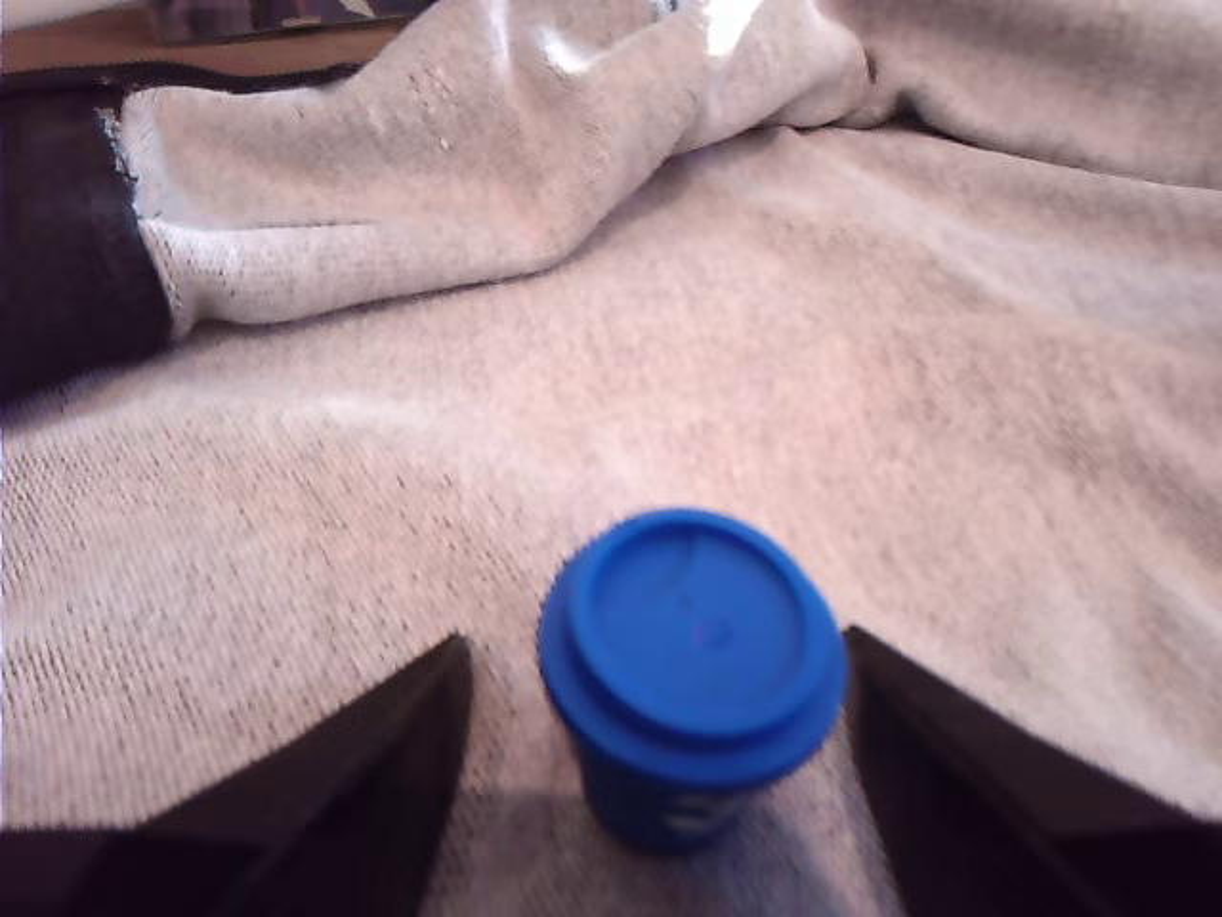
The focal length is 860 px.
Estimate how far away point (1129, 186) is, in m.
0.260
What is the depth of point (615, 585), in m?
0.097
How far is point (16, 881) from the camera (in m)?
0.055
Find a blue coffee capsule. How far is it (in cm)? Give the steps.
Pixel: (688, 652)
Endpoints: (579, 553), (775, 782)
Size in the image = √((775 − 579)² + (782 − 553)²) = 301 px
Real size ≈ 3.2 cm
Depth = focal length × real size / size in the image = 860 × 3.2 / 301 = 9.1 cm
